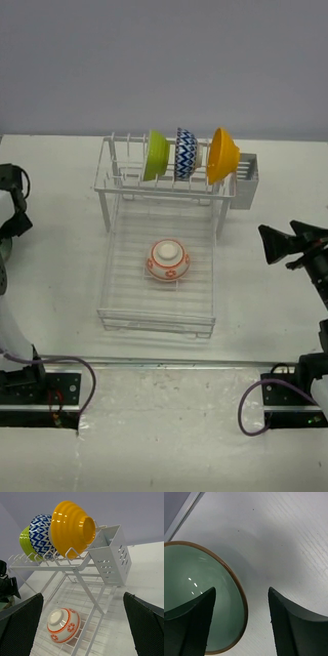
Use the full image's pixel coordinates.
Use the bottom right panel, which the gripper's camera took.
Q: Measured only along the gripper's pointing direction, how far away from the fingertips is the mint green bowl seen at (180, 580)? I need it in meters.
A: For the fingertips to be even with the mint green bowl seen at (180, 580), the arm must advance 0.024 meters.
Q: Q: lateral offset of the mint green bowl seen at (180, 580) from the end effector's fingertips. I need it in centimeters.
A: To be in line with the mint green bowl seen at (180, 580), the fingertips should slide 7.5 centimeters left.
